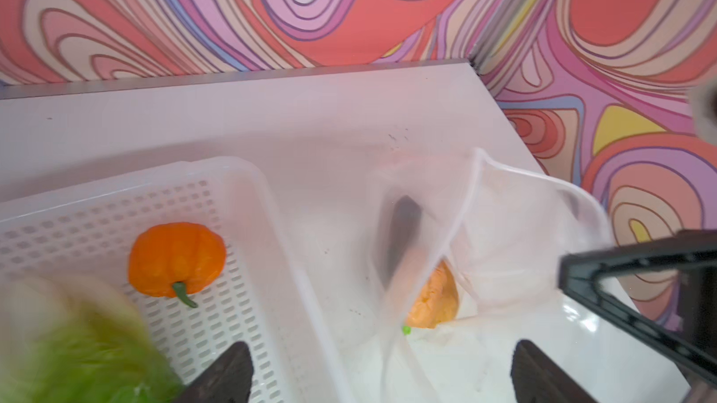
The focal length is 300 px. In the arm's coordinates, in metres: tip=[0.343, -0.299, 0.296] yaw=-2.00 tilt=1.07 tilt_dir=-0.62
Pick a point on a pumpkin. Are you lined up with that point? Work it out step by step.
Pumpkin: pixel (176, 258)
Where the gripper would land if lowered vertically: (294, 386)
Error right in the image ≈ -0.124 m
Error up in the image ≈ 0.092 m
Image right, in the arm's axes = (cos(yaw), sin(yaw)) = (cos(-2.00), sin(-2.00)) = (-0.416, -0.909)
Image up, in the arm's axes = (-sin(yaw), cos(yaw)) = (0.909, -0.416)
Move = error right · image right + error up · image up = -0.124 · (-0.416, -0.909) + 0.092 · (0.909, -0.416) = (0.135, 0.074) m
Target = tip + move = (0.343, -0.299) + (0.135, 0.074) = (0.478, -0.225) m
Length of the move = √(0.135² + 0.074²) = 0.154 m
Lined up (within 0.02 m)? 0.154 ≥ 0.02, so no
